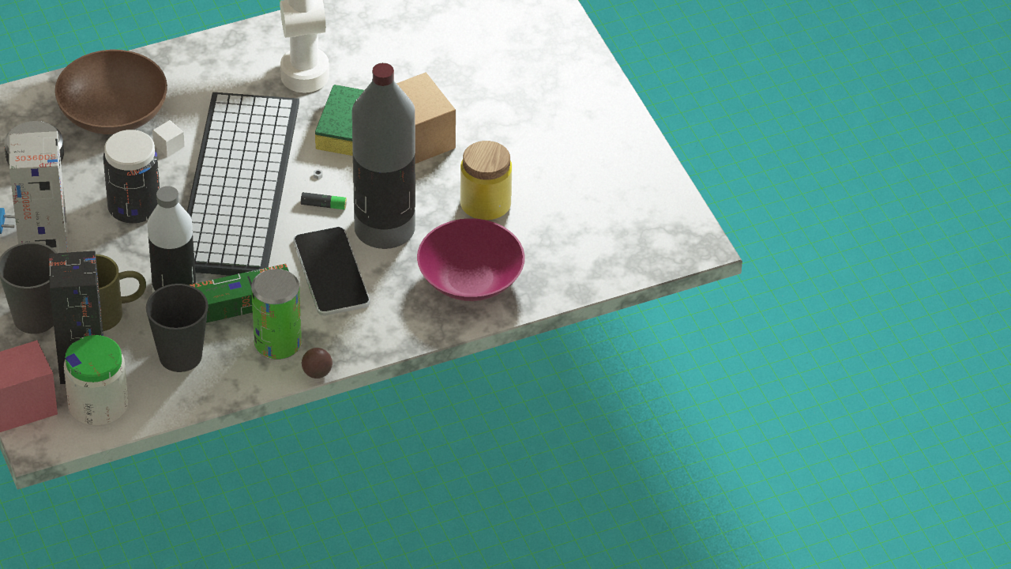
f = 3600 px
Compute the depth of the bottle located at 384,162 in camera coordinates.

about 16.5 ft

Quick one: the spot at pixel 134,39 or the can located at 276,314, which is farther out from the camera?

the spot at pixel 134,39

Tell me the distance between the camera and the cube located at 168,138.

about 17.2 ft

How far is the plug located at 2,220 from me, looking through this camera?

about 16.9 ft

Give the depth of the spot at pixel 419,512 relative to the camera.

about 19.5 ft

Could you estimate how far the spot at pixel 986,346 is from the camera?

about 20.4 ft

Report the depth value at the spot at pixel 285,392.

about 16.3 ft

